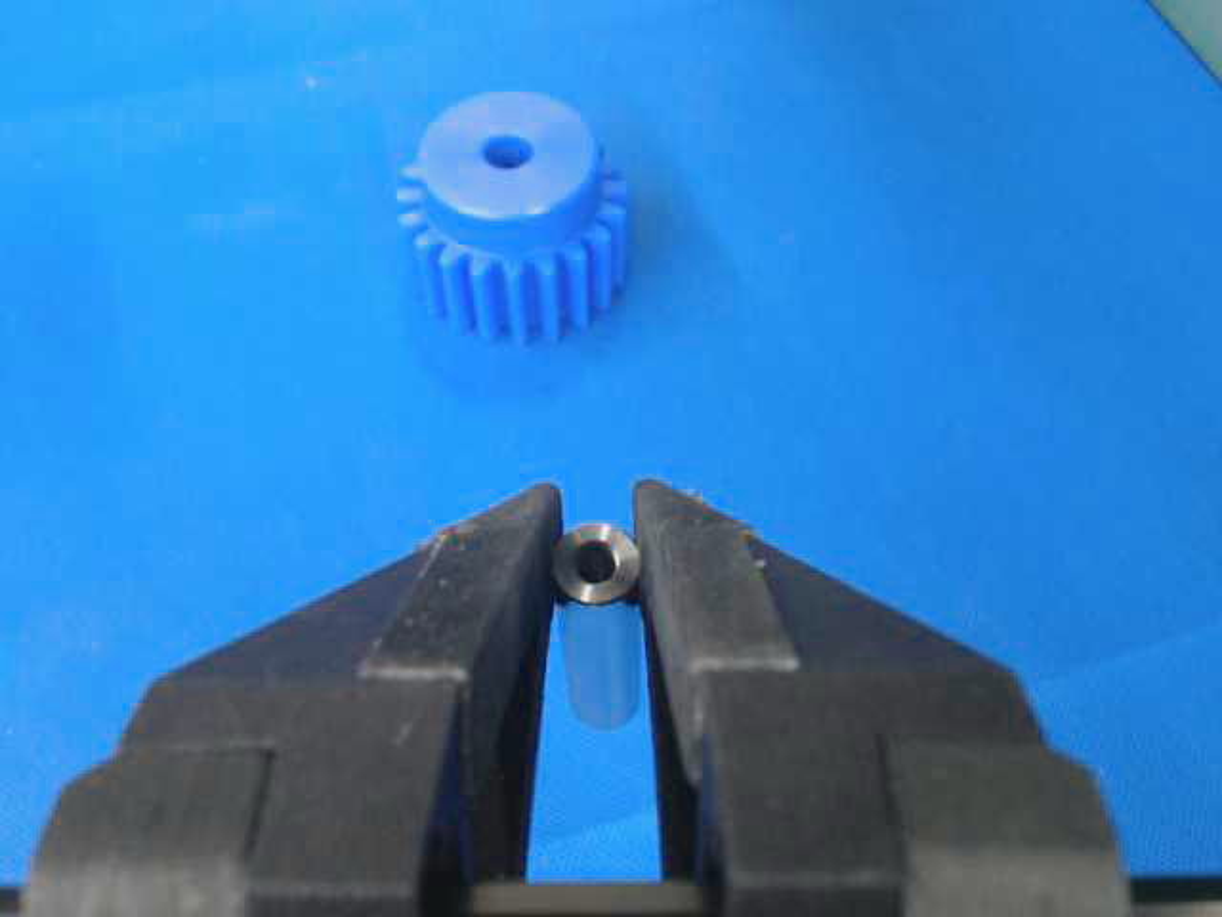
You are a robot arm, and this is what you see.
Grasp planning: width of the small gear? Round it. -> It measures about 6 centimetres.
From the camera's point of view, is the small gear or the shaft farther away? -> It's the small gear.
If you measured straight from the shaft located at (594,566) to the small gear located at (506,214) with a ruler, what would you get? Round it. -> Roughly 18 centimetres in a straight line.
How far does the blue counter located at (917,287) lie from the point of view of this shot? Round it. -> About 36 centimetres from the camera.
